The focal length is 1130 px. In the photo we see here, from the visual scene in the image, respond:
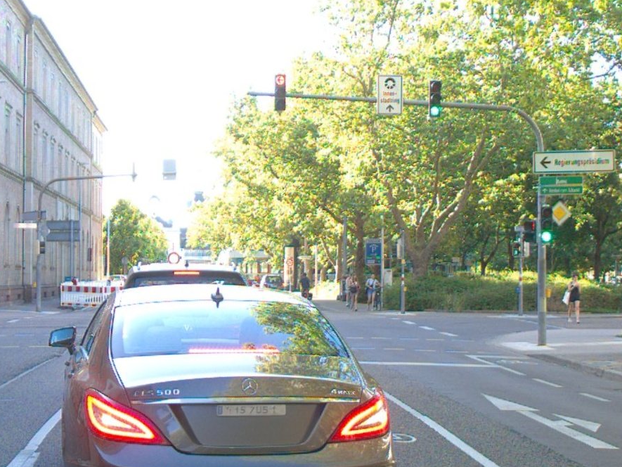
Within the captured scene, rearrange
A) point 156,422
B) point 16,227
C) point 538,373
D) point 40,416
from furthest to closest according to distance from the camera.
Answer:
point 16,227 → point 538,373 → point 40,416 → point 156,422

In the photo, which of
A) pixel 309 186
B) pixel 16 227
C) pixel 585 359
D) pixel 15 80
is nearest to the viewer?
pixel 585 359

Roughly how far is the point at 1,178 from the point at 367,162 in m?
16.7

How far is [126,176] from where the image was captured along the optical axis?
47.5 meters

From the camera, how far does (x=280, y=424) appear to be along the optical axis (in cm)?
571

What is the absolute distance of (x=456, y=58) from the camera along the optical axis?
151ft

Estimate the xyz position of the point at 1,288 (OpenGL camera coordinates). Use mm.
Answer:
(-13509, -2284, -48695)

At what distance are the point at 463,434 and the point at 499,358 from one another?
1176 cm

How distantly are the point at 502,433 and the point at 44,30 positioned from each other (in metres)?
50.2

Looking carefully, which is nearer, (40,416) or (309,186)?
(40,416)

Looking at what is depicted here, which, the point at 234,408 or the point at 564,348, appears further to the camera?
the point at 564,348

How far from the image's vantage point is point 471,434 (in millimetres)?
11216

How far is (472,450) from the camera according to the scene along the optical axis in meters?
10.2

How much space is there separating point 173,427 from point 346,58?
1808 inches

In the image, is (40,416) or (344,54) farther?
(344,54)

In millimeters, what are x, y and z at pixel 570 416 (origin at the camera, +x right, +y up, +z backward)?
(2950, -1997, -13138)

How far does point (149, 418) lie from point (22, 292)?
2000 inches

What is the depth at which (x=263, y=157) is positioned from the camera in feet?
240

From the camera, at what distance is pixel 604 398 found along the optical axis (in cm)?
1562

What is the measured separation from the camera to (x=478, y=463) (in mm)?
9521

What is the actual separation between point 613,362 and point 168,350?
52.7ft

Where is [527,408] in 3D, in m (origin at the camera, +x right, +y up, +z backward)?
(2.61, -2.02, -13.89)

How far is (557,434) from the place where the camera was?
11.5 m
